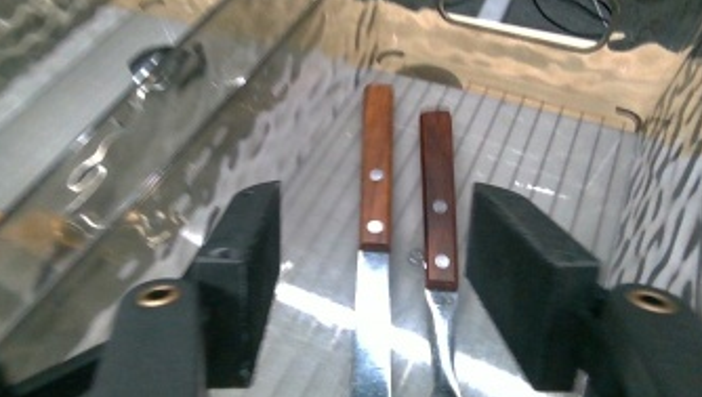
Point (463, 160) has a depth from the camera of 23 centimetres.
Point (558, 87) and point (446, 389) sit about 17 centimetres from each other.
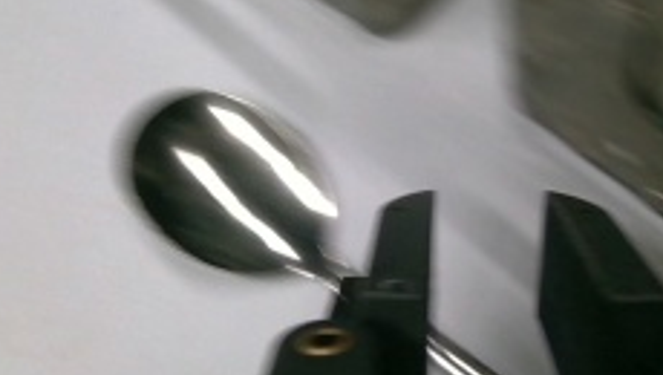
Point (439, 70) has a depth from the camera of 15 centimetres.
Point (73, 336) and point (485, 186) sit about 10 centimetres from each other.
